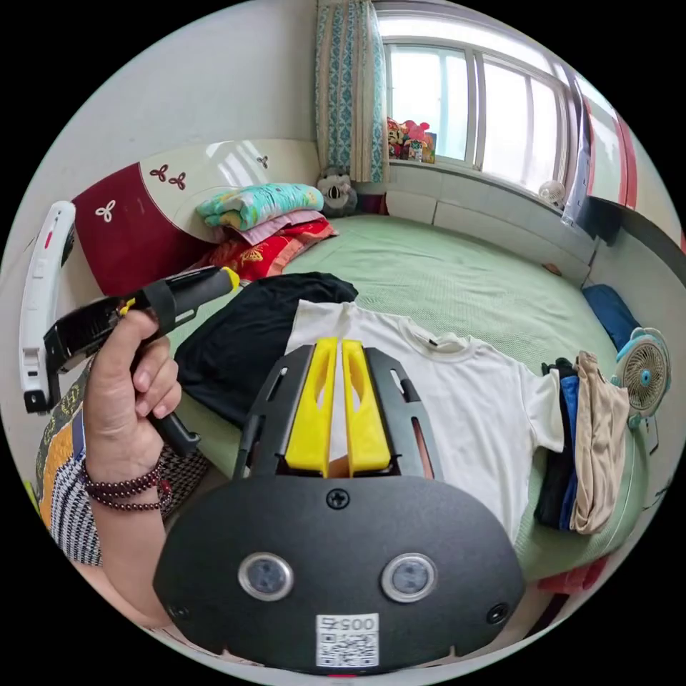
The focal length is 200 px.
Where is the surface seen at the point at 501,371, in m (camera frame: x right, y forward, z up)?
(0.375, 0.392, -0.057)

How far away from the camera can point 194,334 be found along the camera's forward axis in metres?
0.40

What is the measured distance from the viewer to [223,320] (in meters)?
0.43

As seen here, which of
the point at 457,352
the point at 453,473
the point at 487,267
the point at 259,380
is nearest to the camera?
the point at 453,473

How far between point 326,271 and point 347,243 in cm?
32.6

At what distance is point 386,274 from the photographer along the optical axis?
69.2 cm

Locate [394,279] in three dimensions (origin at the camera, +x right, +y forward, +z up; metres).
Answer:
(0.172, 0.665, 0.241)

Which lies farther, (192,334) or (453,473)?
(192,334)

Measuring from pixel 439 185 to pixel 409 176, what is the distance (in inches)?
9.10

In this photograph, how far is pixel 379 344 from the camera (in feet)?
1.49

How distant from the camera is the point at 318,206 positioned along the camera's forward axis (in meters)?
0.89

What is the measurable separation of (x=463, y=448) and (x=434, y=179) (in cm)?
165.0

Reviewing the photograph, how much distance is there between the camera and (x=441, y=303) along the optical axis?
1.870 ft

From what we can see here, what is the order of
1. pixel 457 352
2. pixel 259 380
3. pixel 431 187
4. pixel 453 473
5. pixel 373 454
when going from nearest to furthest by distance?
pixel 373 454 → pixel 453 473 → pixel 259 380 → pixel 457 352 → pixel 431 187

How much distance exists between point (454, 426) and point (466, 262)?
87.2 centimetres

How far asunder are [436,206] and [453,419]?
1.53 m

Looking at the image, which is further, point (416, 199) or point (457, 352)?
point (416, 199)

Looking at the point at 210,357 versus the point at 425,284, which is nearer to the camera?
the point at 210,357

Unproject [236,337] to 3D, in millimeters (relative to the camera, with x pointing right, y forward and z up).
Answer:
(-248, 413, 24)

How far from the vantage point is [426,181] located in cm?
109.0

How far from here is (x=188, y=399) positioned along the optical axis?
0.38 m

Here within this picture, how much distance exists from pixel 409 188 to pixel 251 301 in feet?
4.83

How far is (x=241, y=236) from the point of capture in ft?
2.18
